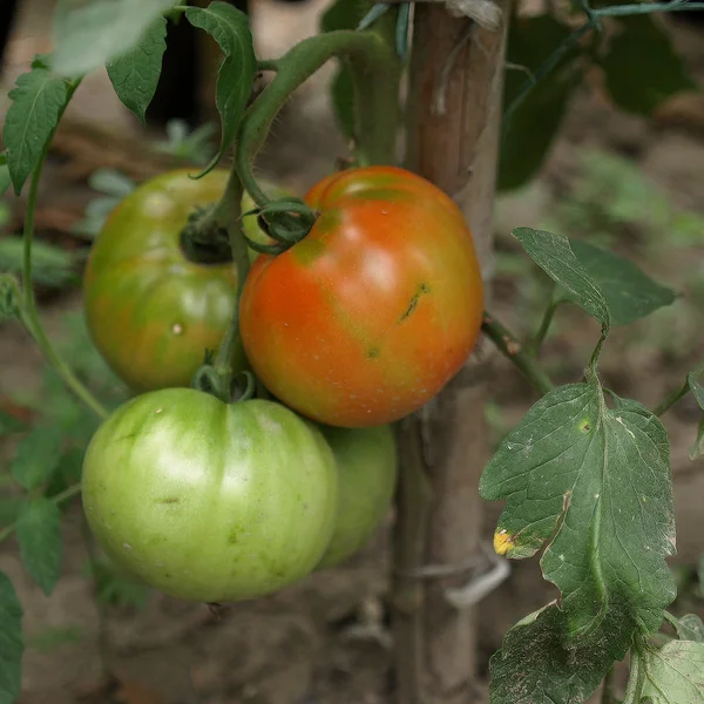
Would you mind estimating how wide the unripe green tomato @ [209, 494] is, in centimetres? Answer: roughly 7.4 cm
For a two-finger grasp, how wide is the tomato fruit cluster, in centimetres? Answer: roughly 11.1 cm
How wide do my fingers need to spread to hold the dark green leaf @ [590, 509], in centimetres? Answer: roughly 5.0 cm
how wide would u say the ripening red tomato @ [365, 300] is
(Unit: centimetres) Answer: roughly 7.8 cm
